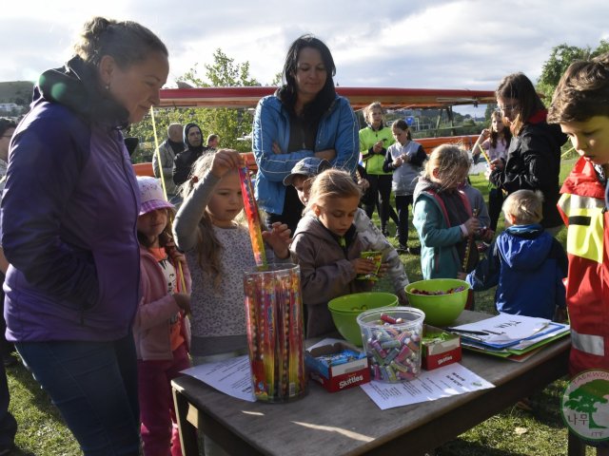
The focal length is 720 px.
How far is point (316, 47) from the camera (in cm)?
297.5
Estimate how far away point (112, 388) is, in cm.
184.6
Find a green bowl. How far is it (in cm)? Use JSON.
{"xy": [354, 309], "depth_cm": 214.0}
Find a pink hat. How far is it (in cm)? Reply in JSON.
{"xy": [151, 195], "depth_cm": 262.8}
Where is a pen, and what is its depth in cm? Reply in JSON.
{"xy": [466, 332], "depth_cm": 201.0}
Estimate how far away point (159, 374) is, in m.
2.517
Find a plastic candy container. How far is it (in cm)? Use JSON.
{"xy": [276, 332], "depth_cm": 163.0}
